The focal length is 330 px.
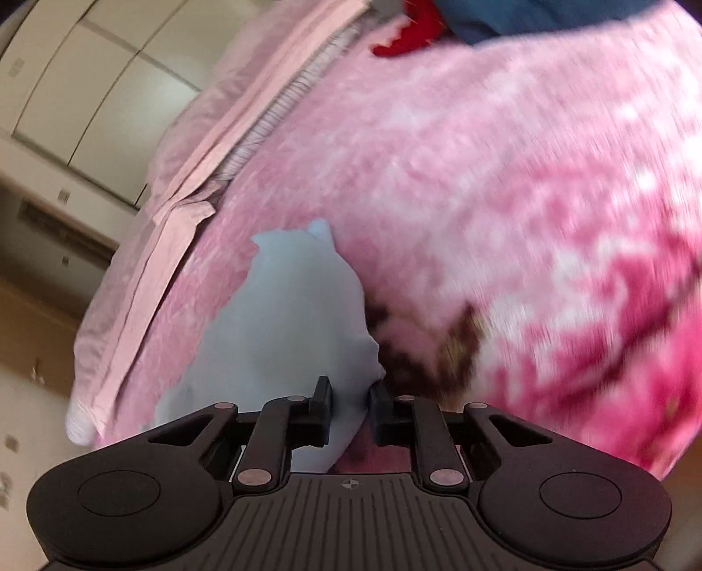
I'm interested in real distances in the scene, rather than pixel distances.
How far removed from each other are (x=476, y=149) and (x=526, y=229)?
95 mm

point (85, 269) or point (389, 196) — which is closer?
point (389, 196)

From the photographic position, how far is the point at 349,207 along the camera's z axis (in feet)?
1.00

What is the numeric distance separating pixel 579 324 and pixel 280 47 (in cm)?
80.5

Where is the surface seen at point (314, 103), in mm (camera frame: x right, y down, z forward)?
(-78, -419, 589)

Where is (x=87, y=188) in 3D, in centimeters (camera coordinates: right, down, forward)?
(-175.6, -77.5, 154.5)

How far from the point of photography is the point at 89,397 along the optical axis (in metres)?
0.69

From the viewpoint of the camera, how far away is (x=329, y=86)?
1.897ft

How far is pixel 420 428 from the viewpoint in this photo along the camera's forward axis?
0.259 ft

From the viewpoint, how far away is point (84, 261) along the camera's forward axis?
2647 mm

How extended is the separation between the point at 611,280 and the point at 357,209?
224mm

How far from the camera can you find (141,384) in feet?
2.10

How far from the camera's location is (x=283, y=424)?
0.266 ft

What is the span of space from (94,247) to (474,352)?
153.58 inches

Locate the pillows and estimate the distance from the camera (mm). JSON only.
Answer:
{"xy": [210, 145], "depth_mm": 647}

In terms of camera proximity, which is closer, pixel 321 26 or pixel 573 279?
pixel 573 279

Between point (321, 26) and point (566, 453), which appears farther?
point (321, 26)

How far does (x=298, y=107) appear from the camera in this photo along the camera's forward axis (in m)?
0.65
